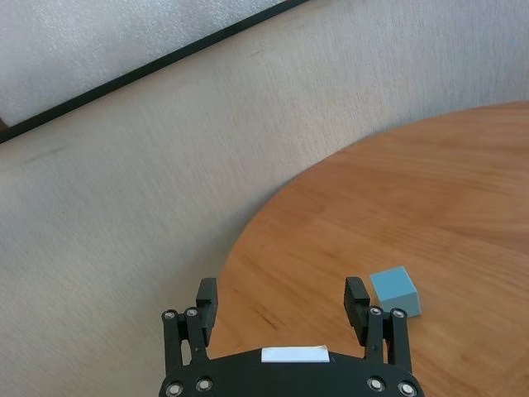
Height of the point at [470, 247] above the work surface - 0.0 cm
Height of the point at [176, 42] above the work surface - 25.9 cm
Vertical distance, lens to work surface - 25.8 cm
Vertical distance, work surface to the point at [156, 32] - 27.8 cm
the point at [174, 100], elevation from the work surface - 19.6 cm
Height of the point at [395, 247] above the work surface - 0.0 cm
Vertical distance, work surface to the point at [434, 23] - 12.3 cm
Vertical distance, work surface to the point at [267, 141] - 7.7 cm
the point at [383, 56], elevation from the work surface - 11.4 cm
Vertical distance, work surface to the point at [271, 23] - 23.0 cm
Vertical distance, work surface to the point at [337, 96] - 9.0 cm
